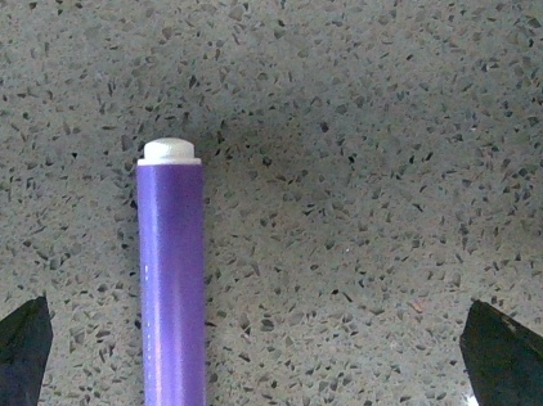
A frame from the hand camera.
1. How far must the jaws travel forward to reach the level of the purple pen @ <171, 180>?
Roughly 3 cm ahead of the tips.
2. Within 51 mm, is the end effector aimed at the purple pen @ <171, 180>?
yes
